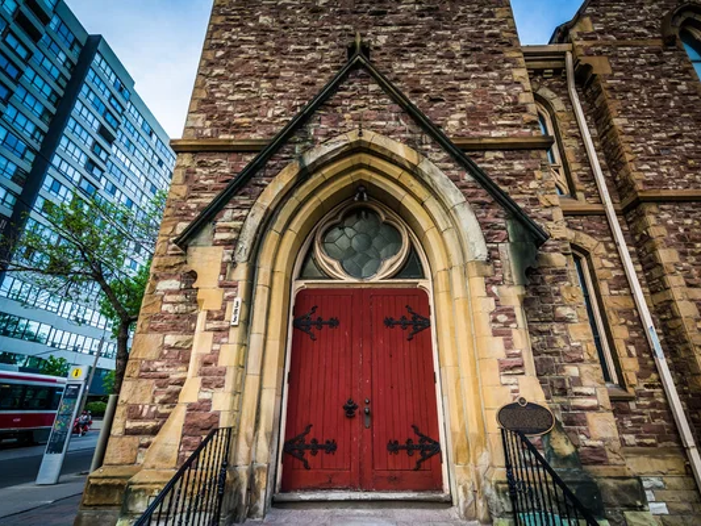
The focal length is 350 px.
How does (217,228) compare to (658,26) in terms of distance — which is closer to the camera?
(217,228)

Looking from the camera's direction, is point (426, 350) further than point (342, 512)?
Yes

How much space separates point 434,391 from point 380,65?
5.81 m

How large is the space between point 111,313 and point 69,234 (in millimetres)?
5371

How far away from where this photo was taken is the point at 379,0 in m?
7.27

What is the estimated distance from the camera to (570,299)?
4582 mm

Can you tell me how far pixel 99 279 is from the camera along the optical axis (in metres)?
10.5

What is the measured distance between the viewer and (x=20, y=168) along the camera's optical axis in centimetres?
2868

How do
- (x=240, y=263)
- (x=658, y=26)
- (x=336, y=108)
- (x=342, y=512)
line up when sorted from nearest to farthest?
1. (x=342, y=512)
2. (x=240, y=263)
3. (x=336, y=108)
4. (x=658, y=26)

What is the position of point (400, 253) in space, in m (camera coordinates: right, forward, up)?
(0.78, 5.35, 0.15)

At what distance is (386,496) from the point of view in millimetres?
4047

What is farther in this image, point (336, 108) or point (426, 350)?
point (336, 108)

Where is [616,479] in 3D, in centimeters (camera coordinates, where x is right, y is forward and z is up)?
(294, 374, -239)

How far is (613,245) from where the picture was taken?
6516mm

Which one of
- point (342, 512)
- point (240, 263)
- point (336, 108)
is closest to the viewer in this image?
point (342, 512)

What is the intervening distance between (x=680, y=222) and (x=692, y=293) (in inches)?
54.1

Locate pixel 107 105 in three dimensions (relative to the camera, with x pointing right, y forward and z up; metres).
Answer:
(-27.08, 39.36, 17.52)

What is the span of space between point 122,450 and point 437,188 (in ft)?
16.9

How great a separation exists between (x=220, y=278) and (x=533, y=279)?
14.0ft

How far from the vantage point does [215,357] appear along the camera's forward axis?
13.7 ft

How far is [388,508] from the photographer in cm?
391

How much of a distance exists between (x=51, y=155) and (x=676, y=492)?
42.4 m

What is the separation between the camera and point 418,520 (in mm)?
3589
